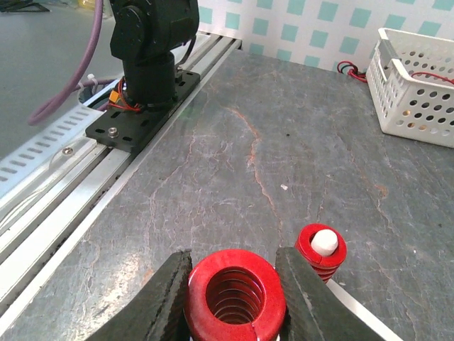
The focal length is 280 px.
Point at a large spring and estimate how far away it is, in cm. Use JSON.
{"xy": [235, 295], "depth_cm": 9.4}
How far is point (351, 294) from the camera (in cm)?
21.5
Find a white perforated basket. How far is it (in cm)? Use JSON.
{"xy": [418, 85], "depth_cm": 32.3}
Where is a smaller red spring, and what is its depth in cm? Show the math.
Location: (320, 262)
Edge pixels: (306, 227), (338, 266)
Apparent size = √((338 − 306)² + (266 − 227)²) = 50 px
Real size ≈ 2.9 cm
Depth = focal length × real size / apparent size = 280 × 2.9 / 50 = 16.2 cm
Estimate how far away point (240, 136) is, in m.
0.34
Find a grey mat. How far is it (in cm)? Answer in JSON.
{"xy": [234, 142], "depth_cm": 33.6}
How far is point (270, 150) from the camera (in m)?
0.33
